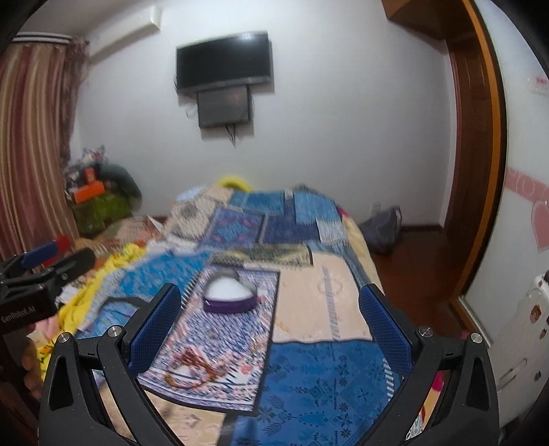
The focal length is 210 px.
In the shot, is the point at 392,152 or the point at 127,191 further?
the point at 127,191

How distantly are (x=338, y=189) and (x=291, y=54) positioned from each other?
116.5 centimetres

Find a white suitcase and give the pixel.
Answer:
[522,343]

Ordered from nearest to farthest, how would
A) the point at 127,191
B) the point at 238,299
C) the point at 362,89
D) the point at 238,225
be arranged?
the point at 238,299, the point at 238,225, the point at 362,89, the point at 127,191

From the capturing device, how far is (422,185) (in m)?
1.555

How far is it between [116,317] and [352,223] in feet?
2.774

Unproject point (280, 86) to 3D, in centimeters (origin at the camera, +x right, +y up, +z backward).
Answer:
(9.5, 104.2, -132.5)

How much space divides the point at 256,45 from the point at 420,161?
1.651 meters

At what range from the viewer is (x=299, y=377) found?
0.694 feet

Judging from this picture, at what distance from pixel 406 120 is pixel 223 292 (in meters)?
1.876

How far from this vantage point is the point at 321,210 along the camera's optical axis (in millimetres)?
868

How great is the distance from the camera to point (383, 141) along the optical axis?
143.8cm

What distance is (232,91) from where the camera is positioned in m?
1.291

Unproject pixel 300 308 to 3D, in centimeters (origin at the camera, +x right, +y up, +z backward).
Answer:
(6.0, -14.7, -36.1)

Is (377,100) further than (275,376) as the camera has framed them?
Yes

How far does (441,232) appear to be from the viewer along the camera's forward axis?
1.633 m

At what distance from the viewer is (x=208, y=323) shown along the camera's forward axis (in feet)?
1.056

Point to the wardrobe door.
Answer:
[480,137]

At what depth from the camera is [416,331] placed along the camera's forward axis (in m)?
0.061
